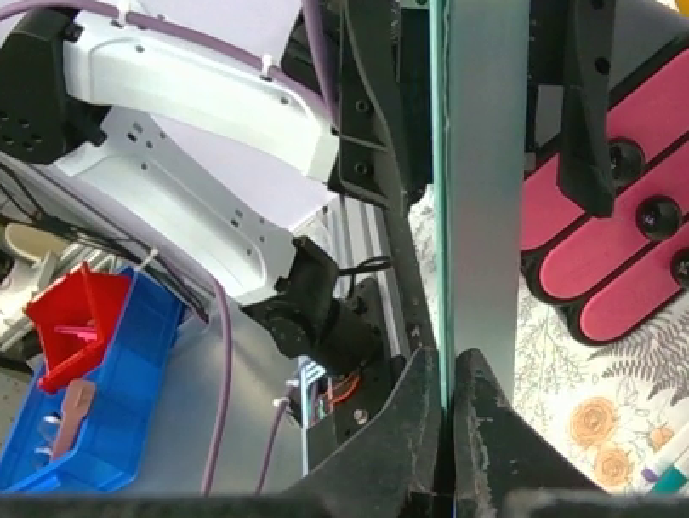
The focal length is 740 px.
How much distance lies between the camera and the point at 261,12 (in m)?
0.848

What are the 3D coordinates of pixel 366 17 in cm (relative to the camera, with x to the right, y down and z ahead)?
(1.1, -10.8, 33.3)

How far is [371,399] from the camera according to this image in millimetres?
705

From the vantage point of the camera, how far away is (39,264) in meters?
1.533

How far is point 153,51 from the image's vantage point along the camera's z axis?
487 millimetres

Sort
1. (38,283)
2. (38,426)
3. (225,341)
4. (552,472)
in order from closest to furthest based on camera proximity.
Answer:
1. (552,472)
2. (225,341)
3. (38,426)
4. (38,283)

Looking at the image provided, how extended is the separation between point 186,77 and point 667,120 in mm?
307

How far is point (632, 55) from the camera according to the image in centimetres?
43.7

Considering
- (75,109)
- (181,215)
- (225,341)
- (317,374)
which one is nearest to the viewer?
(75,109)

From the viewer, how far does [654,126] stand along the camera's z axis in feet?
1.452

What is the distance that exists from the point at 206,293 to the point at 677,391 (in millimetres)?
726

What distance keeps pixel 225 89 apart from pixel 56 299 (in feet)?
2.209

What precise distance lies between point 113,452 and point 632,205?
696 millimetres

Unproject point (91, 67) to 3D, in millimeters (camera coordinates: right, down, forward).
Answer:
(-156, -120, 489)

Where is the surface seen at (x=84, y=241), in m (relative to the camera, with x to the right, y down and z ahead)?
(-0.323, -0.022, 0.987)

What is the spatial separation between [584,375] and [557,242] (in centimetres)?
13.1

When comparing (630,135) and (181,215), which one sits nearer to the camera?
(630,135)

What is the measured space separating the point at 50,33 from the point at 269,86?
0.130 m

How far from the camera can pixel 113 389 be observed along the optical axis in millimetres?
964

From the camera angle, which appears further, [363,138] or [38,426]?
[38,426]

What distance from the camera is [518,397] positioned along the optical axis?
586 millimetres

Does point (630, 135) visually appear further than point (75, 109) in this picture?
No

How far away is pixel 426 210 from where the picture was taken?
839mm
